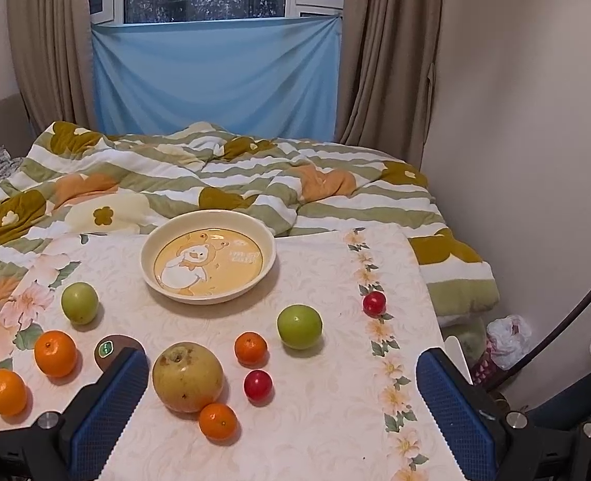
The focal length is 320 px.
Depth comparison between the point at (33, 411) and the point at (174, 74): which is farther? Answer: Farther: the point at (174, 74)
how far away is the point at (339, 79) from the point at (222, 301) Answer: About 1368 millimeters.
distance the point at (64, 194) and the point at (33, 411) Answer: Best guess: 894 millimeters.
